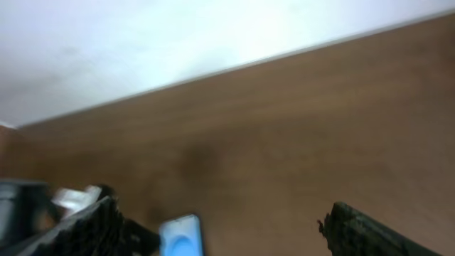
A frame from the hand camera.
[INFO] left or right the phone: left
